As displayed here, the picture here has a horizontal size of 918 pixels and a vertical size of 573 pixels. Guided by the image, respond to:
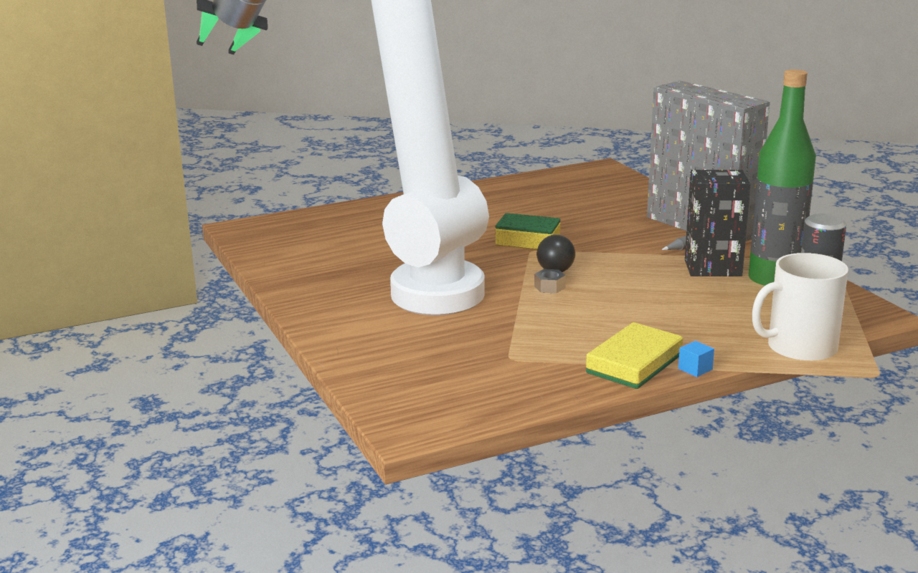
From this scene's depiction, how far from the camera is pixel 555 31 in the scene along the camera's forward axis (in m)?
5.052

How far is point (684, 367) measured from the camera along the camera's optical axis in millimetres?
1475

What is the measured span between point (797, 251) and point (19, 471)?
186.4cm

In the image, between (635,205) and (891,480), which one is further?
(891,480)

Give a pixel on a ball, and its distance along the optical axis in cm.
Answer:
[556,253], 173.0 cm

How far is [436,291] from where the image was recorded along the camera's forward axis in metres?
1.624

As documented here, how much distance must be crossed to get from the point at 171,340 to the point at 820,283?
225.2cm

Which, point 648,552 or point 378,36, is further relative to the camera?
point 648,552

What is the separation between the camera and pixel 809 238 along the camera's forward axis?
1573 mm

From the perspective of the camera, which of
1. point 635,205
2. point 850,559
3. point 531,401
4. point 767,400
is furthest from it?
point 767,400

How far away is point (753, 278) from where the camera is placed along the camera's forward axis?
1.726m

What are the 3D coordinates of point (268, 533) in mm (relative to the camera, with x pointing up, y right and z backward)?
(-513, -396, -2498)

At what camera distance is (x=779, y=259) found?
1516 millimetres

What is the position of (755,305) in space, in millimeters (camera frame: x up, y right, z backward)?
(-23, 367, -1486)

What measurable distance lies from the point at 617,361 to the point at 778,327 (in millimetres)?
222

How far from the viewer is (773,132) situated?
1.648 meters

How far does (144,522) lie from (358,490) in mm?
457

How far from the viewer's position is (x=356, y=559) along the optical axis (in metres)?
2.411
